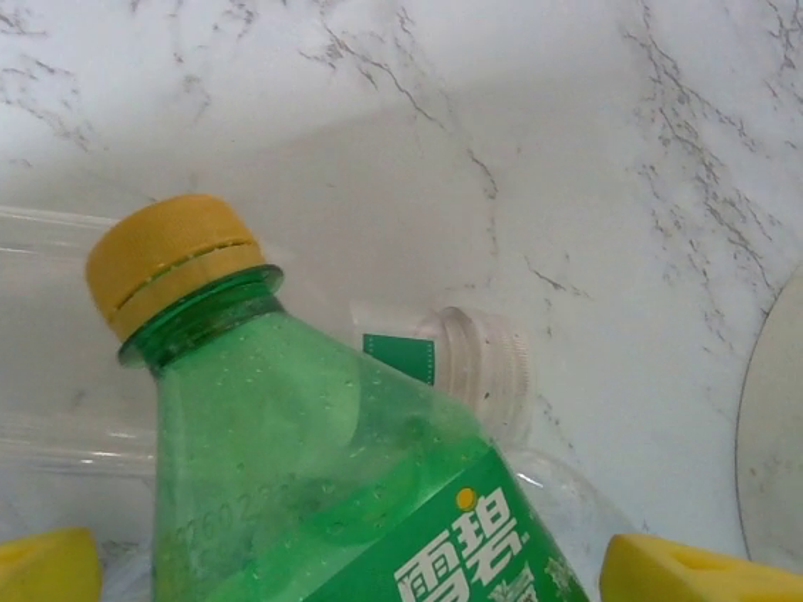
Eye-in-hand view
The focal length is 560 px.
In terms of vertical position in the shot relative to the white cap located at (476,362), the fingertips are further down.
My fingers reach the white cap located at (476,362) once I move 0.03 m right, 0.01 m up and 0.06 m forward.
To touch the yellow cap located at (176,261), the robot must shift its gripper 0.03 m left, 0.05 m up and 0.02 m forward.
